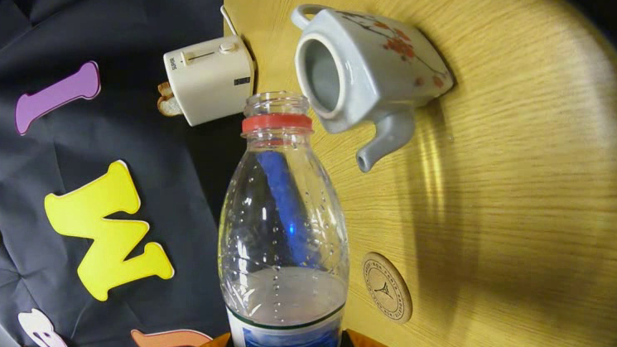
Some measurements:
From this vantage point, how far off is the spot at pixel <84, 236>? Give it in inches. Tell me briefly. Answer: The distance from the camera to the spot at pixel <84, 236> is 18.7 inches.
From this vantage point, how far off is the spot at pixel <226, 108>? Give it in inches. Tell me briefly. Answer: The distance from the camera to the spot at pixel <226, 108> is 18.5 inches.
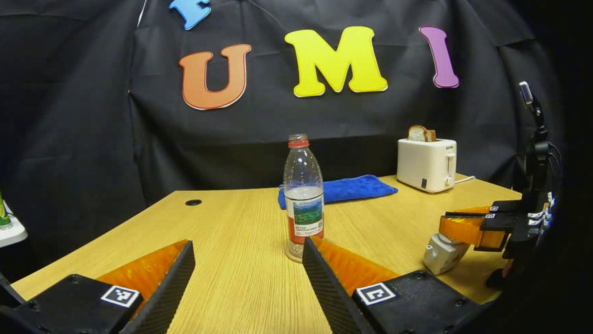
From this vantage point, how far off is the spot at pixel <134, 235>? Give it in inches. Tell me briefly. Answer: The distance from the camera to the spot at pixel <134, 235> is 14.1 inches.
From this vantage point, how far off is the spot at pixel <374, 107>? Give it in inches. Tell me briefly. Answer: The distance from the camera to the spot at pixel <374, 107> is 26.9 inches.
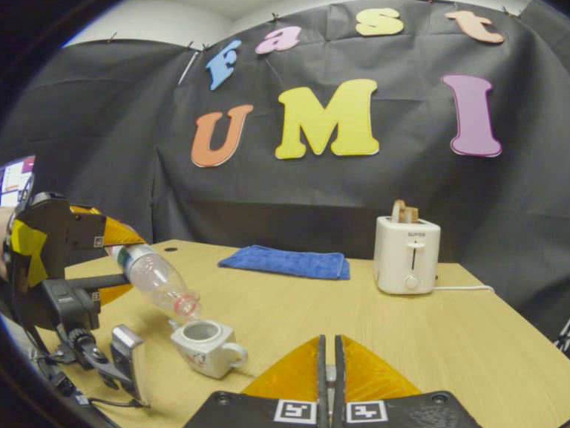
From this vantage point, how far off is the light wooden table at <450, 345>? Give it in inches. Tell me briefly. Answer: The distance from the camera to the light wooden table at <450, 345> is 8.4 inches.
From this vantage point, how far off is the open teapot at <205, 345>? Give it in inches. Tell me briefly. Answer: The distance from the camera to the open teapot at <205, 345> is 7.6 inches.
